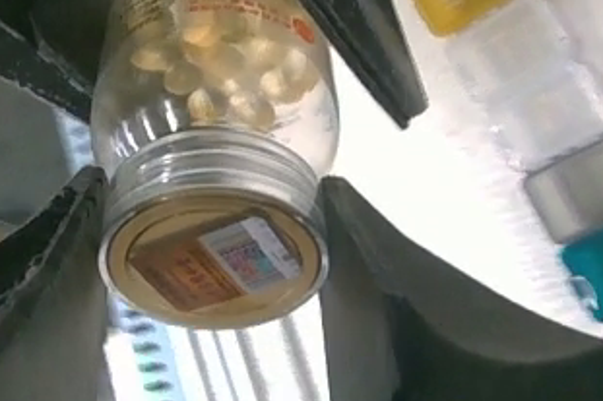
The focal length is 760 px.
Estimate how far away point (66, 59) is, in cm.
16.6
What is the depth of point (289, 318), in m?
0.078
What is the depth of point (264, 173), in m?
0.122
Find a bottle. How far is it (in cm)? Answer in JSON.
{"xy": [214, 107], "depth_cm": 13.3}
